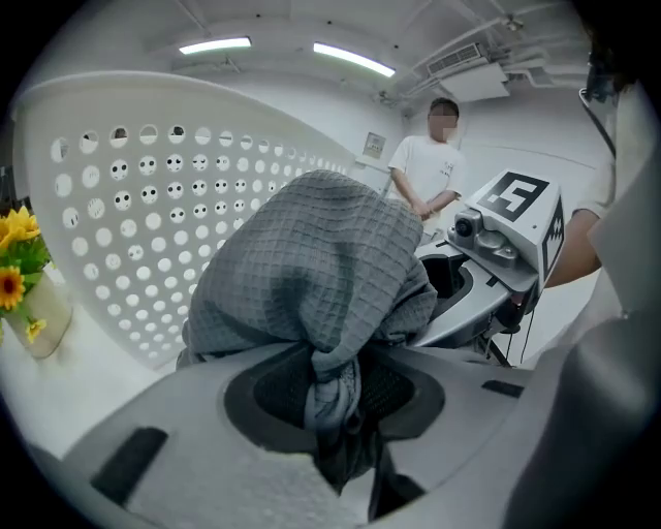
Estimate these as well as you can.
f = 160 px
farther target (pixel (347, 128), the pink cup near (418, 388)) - Not in view.
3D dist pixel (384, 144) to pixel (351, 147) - 3.0 feet.
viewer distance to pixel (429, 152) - 2.5 feet.
